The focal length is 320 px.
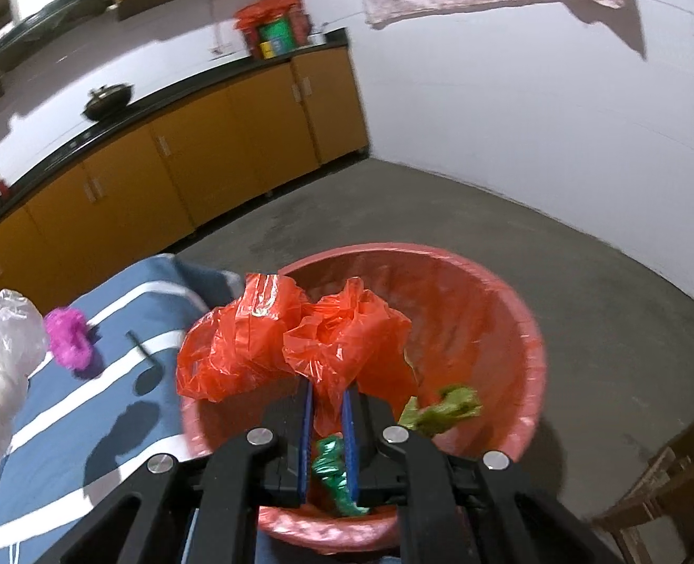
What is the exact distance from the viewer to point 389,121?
1.649m

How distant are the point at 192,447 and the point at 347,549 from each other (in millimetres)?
122

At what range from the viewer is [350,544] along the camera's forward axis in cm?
12.4

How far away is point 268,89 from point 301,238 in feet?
2.735

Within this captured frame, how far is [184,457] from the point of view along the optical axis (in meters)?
0.179

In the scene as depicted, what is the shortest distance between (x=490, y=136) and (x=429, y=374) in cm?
120.6

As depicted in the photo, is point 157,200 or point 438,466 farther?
point 157,200

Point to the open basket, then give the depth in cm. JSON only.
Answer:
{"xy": [513, 329], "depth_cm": 22.3}

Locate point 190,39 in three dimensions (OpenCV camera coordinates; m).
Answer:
(-0.953, -1.548, 1.432)

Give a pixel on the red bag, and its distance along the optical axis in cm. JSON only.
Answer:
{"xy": [292, 339], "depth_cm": 12.1}

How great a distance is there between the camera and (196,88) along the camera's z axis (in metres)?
1.223

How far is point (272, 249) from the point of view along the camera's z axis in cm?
135.7

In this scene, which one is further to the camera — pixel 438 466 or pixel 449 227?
pixel 449 227

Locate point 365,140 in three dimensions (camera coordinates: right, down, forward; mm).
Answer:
(126, -882, 1891)

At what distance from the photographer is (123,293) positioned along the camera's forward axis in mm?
377

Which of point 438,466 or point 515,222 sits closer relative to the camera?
point 438,466

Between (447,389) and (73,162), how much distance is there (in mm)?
1677

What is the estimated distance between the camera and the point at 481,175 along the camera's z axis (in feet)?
4.451

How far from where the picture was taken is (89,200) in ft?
3.769
